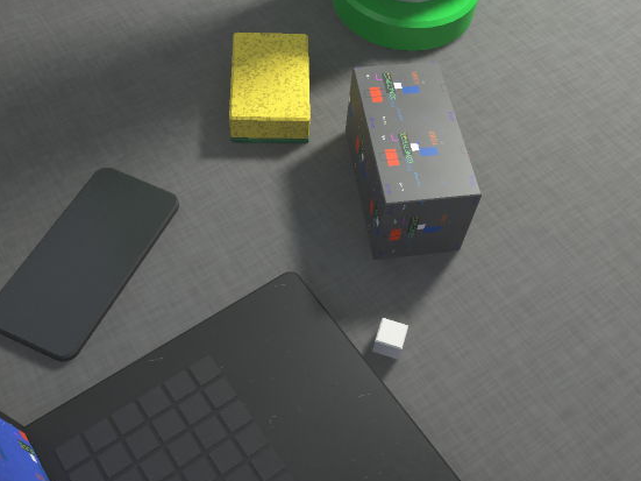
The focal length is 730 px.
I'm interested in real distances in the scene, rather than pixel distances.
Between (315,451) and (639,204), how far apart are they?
340mm

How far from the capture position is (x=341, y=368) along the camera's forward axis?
1.635 ft

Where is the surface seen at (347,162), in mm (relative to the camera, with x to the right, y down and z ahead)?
(22, -65, 607)

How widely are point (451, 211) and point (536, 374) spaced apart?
130 millimetres

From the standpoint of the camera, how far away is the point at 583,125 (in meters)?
0.64

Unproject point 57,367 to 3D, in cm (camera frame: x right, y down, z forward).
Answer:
(-17.8, 8.6, 50.2)

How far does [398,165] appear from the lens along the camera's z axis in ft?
1.68

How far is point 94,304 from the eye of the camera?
20.44 inches

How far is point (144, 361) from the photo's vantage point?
0.49 metres

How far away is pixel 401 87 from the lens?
1.810ft

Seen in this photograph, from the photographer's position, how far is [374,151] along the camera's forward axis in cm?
51.8

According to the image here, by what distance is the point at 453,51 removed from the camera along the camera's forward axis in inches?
26.88

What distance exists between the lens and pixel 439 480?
462 millimetres

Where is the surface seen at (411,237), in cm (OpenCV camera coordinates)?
(6.7, -0.3, 53.7)

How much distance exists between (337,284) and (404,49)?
254 millimetres

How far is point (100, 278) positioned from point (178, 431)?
130 millimetres
